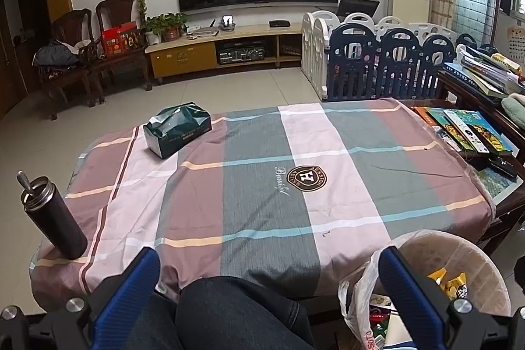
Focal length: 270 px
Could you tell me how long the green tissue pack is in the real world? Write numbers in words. Seventeen centimetres
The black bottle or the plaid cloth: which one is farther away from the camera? The plaid cloth
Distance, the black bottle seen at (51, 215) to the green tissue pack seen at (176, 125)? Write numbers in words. Thirty-seven centimetres
